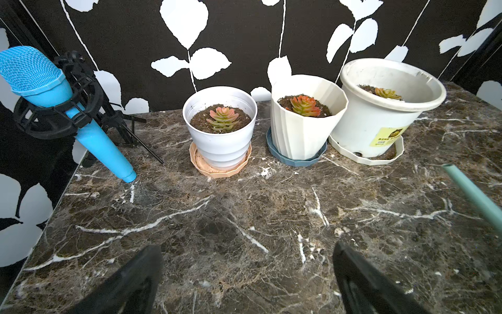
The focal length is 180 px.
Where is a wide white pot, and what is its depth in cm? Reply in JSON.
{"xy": [222, 148], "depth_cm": 29.5}
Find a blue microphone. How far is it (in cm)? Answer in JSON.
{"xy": [37, 81], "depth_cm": 19.3}
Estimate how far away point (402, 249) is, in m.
0.28
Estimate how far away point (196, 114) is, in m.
0.34
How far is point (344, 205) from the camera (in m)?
0.32
